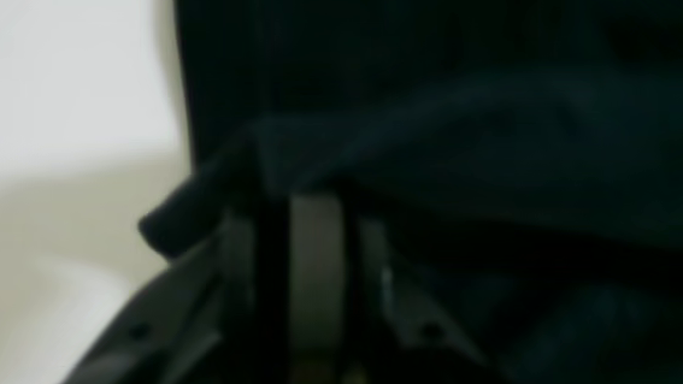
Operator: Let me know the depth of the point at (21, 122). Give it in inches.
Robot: 7.0 inches
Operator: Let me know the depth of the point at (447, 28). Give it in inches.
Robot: 6.8 inches
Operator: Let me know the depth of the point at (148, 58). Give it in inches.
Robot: 7.0 inches
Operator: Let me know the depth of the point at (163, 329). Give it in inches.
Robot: 3.4 inches
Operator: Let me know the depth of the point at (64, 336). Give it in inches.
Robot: 6.9 inches
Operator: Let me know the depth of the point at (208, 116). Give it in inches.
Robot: 6.8 inches
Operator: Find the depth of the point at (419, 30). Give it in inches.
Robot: 6.8 inches
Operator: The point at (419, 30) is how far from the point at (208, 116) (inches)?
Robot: 2.3 inches
